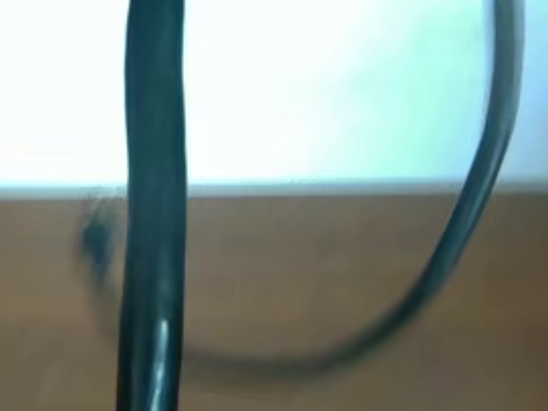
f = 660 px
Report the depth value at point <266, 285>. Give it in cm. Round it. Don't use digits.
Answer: fifty-nine centimetres
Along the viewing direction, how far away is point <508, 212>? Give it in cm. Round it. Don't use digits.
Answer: sixty-eight centimetres
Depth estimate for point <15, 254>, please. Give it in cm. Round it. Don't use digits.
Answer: fifty-seven centimetres
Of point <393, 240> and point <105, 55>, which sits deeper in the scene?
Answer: point <393, 240>
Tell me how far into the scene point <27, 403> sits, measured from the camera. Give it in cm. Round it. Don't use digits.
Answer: forty-nine centimetres
